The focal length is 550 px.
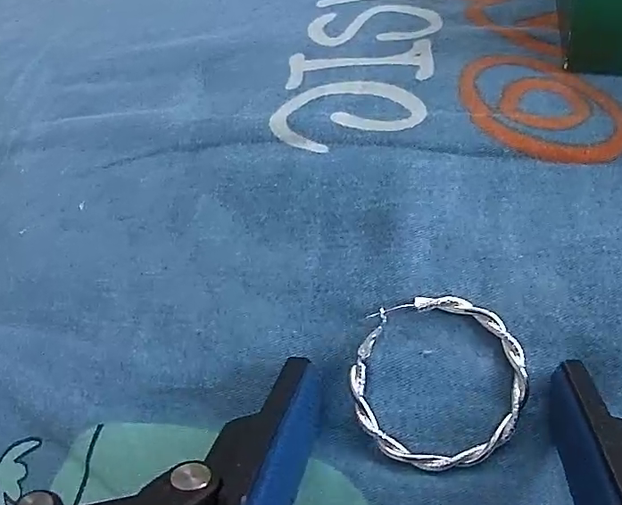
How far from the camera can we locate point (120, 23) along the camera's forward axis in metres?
0.246

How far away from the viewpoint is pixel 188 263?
15.1 cm

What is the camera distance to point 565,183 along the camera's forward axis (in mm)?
133

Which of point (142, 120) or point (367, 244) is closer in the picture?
point (367, 244)

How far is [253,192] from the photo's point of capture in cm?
15.7

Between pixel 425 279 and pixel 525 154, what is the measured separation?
0.047 m

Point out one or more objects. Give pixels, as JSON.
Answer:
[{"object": "twisted silver hoop earring", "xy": [517, 378]}]

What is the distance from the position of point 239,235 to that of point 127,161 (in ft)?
0.196

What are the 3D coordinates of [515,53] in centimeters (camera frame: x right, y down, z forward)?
(6.5, -6.5, 16.2)

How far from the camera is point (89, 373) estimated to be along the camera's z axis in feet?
0.463

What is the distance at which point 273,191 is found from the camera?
15.6 cm

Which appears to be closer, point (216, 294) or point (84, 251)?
point (216, 294)

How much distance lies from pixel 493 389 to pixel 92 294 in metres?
0.114

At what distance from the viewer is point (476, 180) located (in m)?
0.140

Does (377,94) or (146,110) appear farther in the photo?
(146,110)

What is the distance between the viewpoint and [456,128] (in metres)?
0.151

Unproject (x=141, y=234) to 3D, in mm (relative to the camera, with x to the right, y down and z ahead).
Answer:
(-52, -5, 161)

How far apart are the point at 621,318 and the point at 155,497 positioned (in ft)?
0.341
